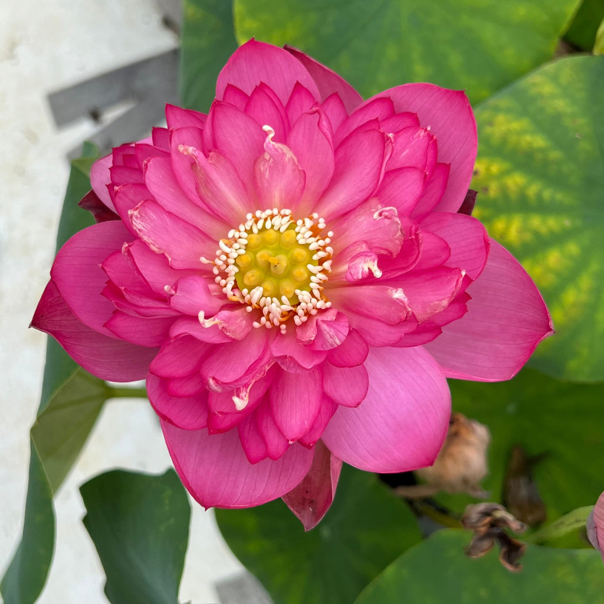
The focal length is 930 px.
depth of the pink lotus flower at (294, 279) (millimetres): 327
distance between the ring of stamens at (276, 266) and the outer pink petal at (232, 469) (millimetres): 72
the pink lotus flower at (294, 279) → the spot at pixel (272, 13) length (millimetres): 153
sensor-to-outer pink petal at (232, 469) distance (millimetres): 313
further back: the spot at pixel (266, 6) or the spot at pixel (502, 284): spot at pixel (266, 6)
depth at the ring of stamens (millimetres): 329
